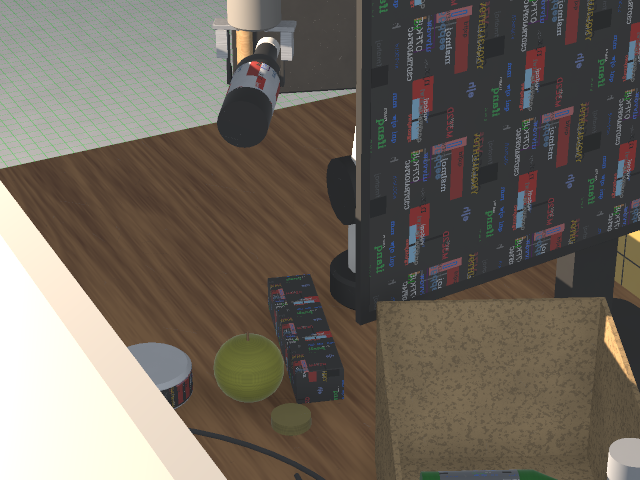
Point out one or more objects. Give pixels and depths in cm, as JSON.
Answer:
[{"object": "cap", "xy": [291, 419], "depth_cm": 148.1}, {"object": "box", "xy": [305, 339], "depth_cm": 155.6}]

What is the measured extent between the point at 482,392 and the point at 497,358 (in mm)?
38

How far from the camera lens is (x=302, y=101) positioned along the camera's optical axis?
4.175 metres

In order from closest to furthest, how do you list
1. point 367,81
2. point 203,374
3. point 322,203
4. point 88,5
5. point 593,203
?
point 367,81 → point 593,203 → point 203,374 → point 322,203 → point 88,5

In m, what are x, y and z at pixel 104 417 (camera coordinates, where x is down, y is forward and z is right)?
(0.085, 0.748, -0.103)

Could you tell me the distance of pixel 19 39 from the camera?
15.047ft

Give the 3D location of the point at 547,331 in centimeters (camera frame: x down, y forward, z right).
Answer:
(8.1, 137.6, 20.1)

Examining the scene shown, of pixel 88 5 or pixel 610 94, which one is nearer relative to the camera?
pixel 610 94

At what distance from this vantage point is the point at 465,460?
56.53 inches

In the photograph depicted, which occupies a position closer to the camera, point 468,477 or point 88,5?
point 468,477

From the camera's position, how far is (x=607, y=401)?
134.2cm

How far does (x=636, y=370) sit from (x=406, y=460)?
0.272 metres

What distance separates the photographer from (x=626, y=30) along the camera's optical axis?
4.595 ft

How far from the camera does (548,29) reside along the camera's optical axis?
1.349 meters

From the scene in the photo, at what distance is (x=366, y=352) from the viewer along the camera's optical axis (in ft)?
5.258

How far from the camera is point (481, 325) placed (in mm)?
1372

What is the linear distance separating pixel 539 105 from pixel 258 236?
0.529m

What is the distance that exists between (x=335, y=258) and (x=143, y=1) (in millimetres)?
3297
